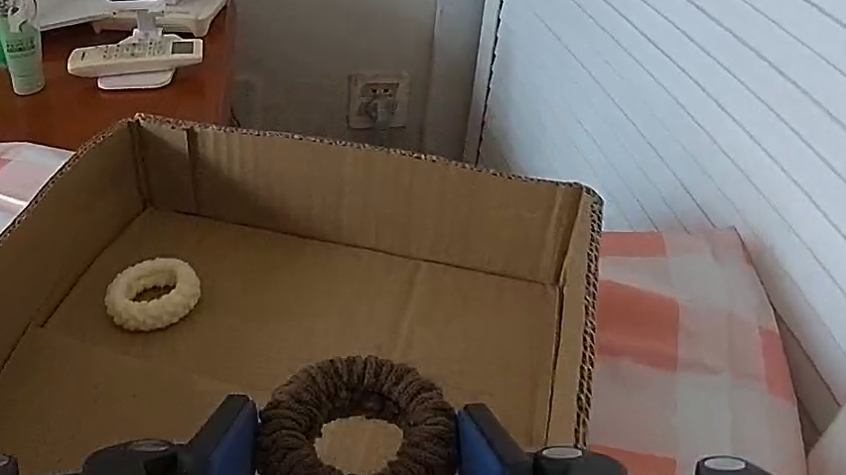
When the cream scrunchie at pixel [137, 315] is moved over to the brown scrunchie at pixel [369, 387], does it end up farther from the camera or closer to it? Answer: closer
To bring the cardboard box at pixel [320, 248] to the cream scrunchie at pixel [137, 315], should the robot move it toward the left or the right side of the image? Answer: left
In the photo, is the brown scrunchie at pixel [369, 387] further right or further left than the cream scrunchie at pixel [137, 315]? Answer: right
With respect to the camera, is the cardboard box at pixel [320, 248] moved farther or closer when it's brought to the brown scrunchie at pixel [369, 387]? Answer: closer
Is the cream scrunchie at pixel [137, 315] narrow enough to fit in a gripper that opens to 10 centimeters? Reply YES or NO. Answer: YES
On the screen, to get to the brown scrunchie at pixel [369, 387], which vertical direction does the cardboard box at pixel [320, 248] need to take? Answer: down
